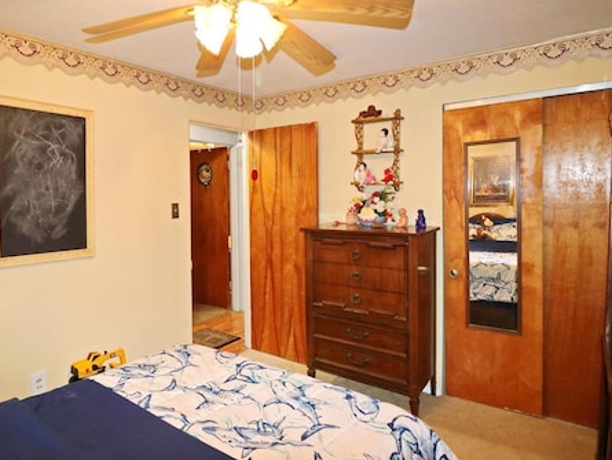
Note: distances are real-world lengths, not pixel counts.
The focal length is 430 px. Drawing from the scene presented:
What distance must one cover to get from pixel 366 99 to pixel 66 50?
83.3 inches

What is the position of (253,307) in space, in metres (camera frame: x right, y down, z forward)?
(-0.49, 0.72, 3.98)

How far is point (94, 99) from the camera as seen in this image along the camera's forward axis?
268 centimetres

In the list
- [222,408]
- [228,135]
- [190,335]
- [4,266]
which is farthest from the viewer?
[228,135]

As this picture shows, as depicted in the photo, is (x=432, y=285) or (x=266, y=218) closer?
(x=432, y=285)

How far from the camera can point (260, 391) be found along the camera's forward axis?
5.70 ft

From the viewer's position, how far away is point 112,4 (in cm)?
198

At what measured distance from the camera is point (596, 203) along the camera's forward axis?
105 inches

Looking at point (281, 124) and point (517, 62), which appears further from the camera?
point (281, 124)

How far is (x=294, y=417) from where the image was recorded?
5.05 feet

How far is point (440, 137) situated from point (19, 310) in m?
2.90

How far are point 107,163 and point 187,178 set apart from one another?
0.68 meters

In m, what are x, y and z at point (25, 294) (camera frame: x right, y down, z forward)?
(-1.63, 0.37, 2.39)

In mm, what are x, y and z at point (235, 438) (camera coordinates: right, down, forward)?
(-233, 681, 1414)

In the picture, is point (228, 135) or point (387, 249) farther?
point (228, 135)

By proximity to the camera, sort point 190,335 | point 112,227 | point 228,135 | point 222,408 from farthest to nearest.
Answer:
point 228,135
point 190,335
point 112,227
point 222,408

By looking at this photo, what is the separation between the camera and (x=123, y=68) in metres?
2.84

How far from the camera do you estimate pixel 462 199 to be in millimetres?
3018

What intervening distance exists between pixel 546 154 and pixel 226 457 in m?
2.54

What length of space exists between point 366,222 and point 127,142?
1802mm

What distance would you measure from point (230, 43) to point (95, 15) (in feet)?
2.42

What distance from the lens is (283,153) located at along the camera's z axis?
146 inches

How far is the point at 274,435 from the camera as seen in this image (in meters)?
1.43
